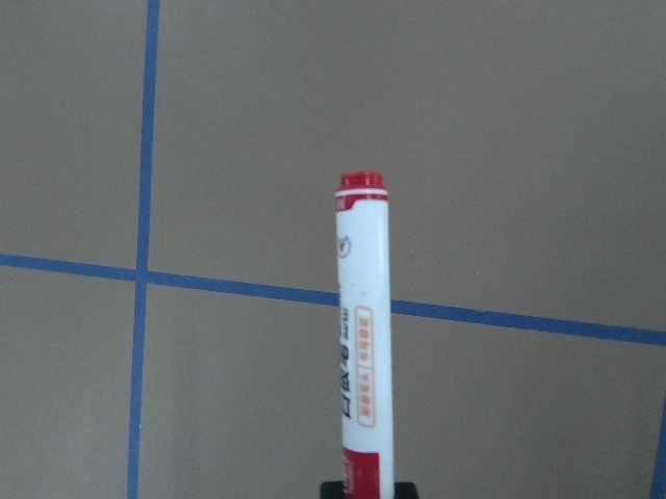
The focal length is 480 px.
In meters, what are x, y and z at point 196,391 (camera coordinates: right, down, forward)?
(-0.112, 0.114, 0.395)

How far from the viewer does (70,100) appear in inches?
15.39

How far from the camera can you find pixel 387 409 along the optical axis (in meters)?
0.12

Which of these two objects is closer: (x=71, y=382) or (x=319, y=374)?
(x=319, y=374)

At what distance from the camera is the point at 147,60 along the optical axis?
1.232 feet

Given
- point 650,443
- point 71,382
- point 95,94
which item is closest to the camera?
point 650,443

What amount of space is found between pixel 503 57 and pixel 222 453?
369 mm

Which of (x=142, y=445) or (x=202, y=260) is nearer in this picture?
(x=202, y=260)

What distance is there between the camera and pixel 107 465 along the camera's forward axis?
418 mm

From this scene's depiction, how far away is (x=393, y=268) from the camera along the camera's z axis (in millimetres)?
355

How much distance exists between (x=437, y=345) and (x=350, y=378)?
9.61 inches

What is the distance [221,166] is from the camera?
37.2 cm

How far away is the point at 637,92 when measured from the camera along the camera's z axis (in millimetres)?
314

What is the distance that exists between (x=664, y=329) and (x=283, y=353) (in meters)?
0.27

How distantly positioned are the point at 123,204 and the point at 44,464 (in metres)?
0.25

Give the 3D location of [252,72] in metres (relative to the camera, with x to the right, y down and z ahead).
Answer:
(-0.060, -0.134, 0.361)

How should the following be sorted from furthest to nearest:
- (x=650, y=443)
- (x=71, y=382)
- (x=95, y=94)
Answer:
(x=71, y=382) > (x=95, y=94) > (x=650, y=443)

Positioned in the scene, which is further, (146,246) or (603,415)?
(146,246)

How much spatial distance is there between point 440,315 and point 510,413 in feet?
0.28

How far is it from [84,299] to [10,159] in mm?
134

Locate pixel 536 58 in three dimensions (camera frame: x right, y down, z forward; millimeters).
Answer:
(136, -130, 324)

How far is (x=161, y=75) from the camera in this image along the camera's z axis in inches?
14.73

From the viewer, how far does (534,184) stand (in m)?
0.33
